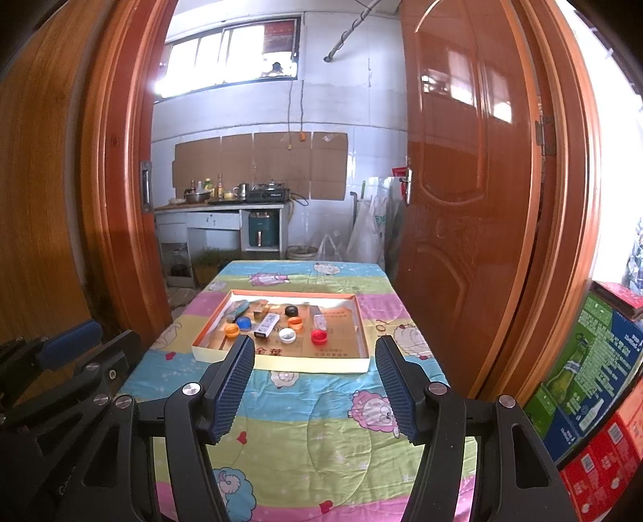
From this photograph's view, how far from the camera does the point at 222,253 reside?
2.167m

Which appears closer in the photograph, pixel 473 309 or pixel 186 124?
pixel 473 309

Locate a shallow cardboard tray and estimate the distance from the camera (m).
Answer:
[322,364], 0.371 m

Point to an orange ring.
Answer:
(294, 321)

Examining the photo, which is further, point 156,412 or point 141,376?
point 141,376

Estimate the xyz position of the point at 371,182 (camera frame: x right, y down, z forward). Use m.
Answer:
(0.521, -0.884, 2.225)

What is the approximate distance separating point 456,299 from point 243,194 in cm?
202.0

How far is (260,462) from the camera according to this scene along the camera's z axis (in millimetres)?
226

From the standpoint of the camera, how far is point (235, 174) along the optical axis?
2189 millimetres

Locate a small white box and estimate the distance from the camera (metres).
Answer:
(266, 324), 0.471 metres

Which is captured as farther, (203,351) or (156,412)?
(203,351)

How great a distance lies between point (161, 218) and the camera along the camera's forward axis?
183.9cm

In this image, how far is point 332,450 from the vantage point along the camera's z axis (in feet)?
0.806

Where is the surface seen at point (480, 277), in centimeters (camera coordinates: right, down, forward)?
(47.5, 0.6, 61.1)

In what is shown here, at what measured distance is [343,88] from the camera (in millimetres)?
1891

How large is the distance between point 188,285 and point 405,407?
2351 mm

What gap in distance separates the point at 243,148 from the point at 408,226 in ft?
5.875

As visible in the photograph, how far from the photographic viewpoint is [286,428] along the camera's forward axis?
0.910 feet

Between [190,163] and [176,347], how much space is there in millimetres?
2393

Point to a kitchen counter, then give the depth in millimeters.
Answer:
(218, 207), 1775 millimeters

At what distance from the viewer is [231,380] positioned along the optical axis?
8.7cm
